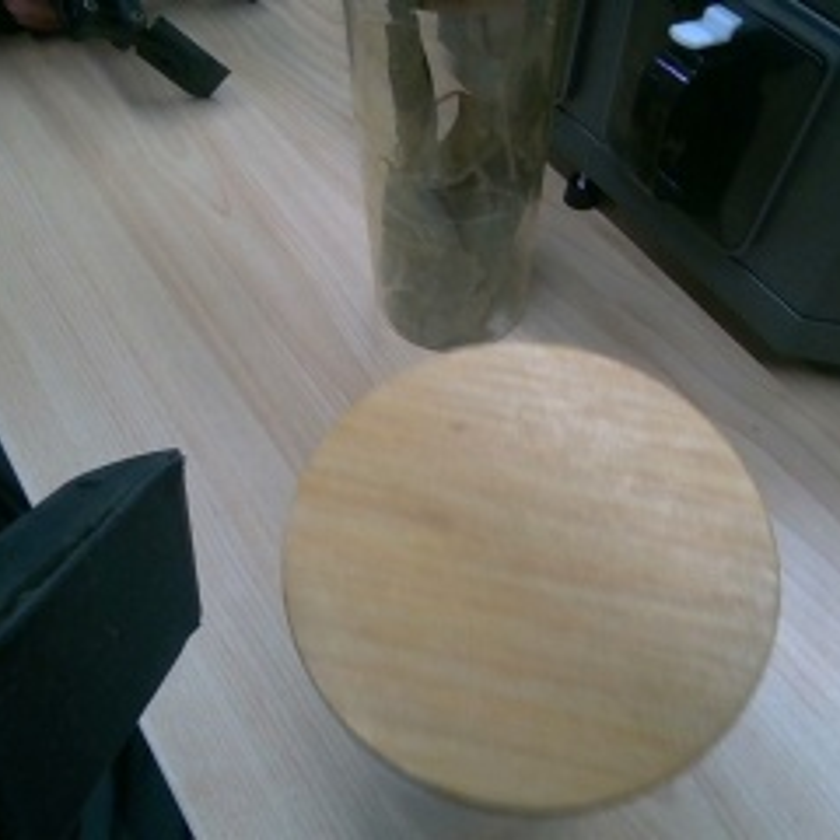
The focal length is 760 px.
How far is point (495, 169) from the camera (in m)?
0.240
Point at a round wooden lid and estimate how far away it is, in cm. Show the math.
Pixel: (533, 561)
Edge pixels: (285, 577), (775, 577)
Size in pixels = 775 - 285 = 490 px
True size: about 6.4 cm
Depth = focal length * true size / size in pixels = 760 * 6.4 / 490 = 9.9 cm
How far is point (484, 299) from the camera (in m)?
0.289
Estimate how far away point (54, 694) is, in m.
0.062
